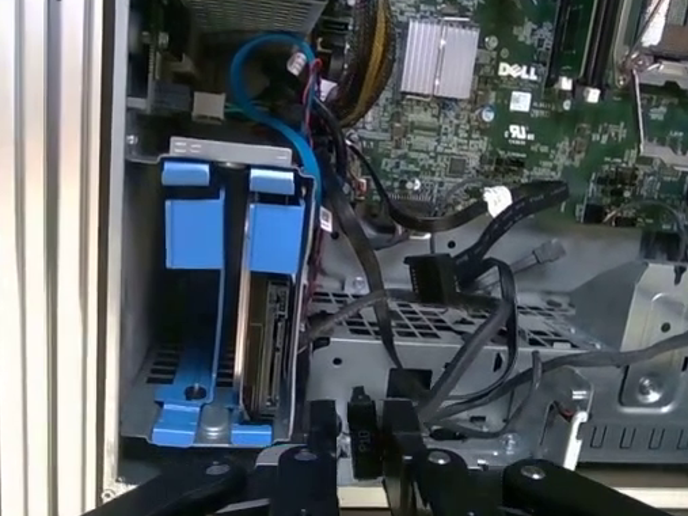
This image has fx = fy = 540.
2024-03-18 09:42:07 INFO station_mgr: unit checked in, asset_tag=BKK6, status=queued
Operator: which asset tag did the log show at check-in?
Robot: BKK6
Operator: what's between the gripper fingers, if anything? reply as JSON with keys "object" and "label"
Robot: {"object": "black connector", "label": "P10"}
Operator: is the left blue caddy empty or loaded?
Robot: looks empty
Operator: Checking: how far is the point at (536,382) from my camera right now?
Robot: The camera sees the point at (536,382) at a depth of 9.6 inches.
Operator: Tell me how far into the scene the disk at (265,346) sits, measured from the camera.
Robot: The z-distance from the camera to the disk at (265,346) is 8.6 inches.
Operator: Give me the range from the camera to the motherboard at (533,99).
Robot: The estimated depth of the motherboard at (533,99) from the camera is 13.7 inches.
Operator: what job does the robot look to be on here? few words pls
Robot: handling cables inside a computer
Operator: Estimate the distance from the camera to the drive cage at (149,379).
Robot: The drive cage at (149,379) sits 10.0 inches from the camera.
